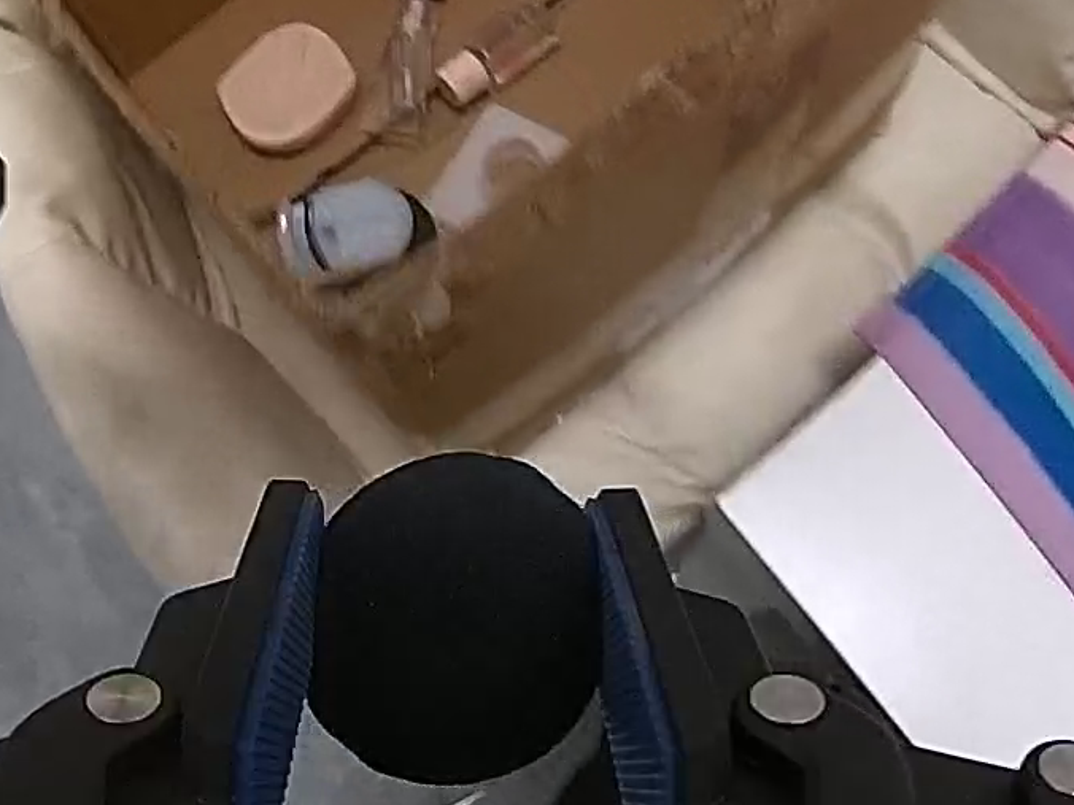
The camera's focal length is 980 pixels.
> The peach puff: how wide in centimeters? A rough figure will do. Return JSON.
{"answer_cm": 7}
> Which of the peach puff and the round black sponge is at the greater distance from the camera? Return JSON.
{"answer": "peach puff"}
